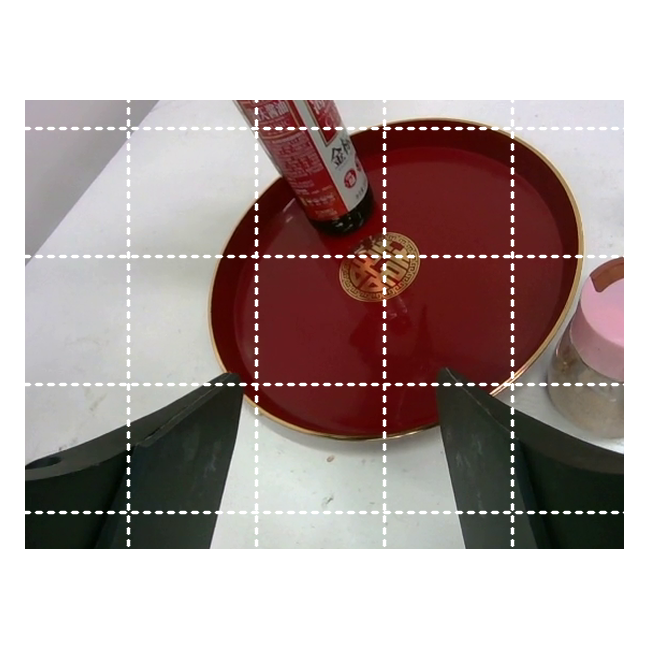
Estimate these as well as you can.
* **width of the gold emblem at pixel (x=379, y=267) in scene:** 70 mm
